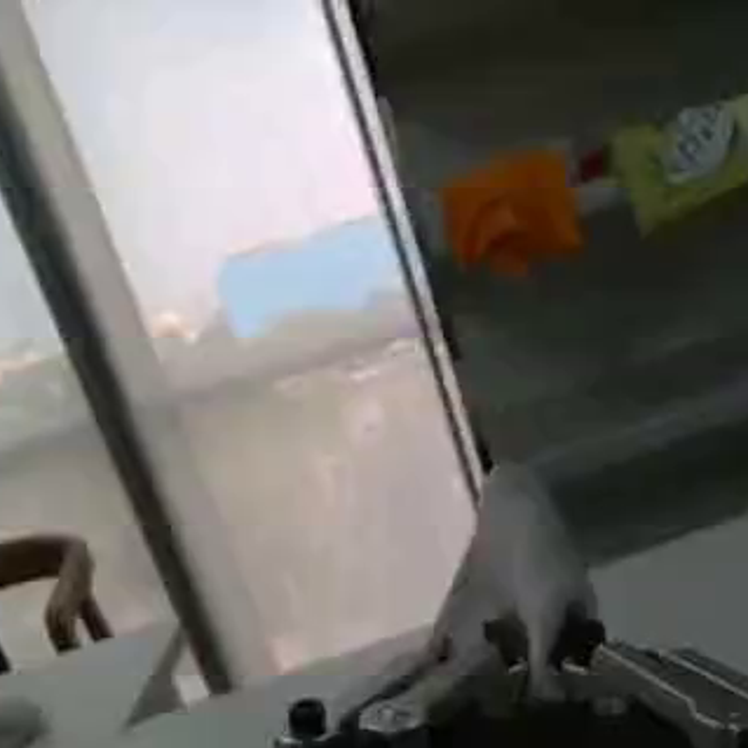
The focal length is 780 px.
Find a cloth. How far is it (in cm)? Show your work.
Position in the image: (507, 205)
Edge pixels: (445, 234), (574, 199)
Size in the image = √((574 - 445)² + (234 - 199)²) = 134 px
Actual size ≈ 18.9 cm
Distance from the camera = focal length · actual size / size in the image = 780 · 18.9 / 134 = 110.0 cm
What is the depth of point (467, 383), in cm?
102.6
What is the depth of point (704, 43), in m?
1.47
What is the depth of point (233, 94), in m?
1.56
